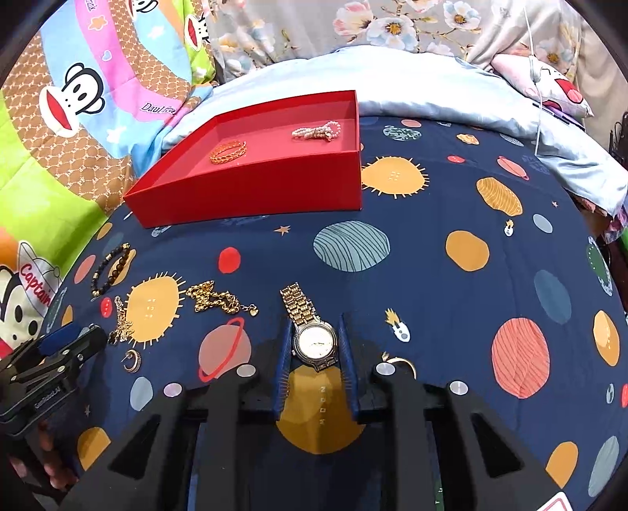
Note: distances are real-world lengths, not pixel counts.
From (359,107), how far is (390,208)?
237 mm

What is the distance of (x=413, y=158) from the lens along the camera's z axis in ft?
0.738

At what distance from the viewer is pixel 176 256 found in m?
0.188

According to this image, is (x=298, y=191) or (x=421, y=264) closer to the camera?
(x=421, y=264)

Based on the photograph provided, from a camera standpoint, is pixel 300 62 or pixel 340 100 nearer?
pixel 340 100

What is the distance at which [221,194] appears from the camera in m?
0.181

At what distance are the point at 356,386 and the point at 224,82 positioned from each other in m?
1.245

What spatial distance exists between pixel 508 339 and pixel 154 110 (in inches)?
29.74

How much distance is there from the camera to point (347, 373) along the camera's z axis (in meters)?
0.077

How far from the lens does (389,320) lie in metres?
0.124

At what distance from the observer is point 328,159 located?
0.486 ft

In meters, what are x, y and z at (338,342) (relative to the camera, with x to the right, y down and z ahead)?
(0.010, 0.035, 0.104)

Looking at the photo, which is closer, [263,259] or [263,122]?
[263,259]

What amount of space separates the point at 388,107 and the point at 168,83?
25.26 inches

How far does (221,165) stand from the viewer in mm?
290

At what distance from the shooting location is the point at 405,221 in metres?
0.168

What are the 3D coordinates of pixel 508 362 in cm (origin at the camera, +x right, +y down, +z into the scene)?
(10.5, 5.3, 9.3)
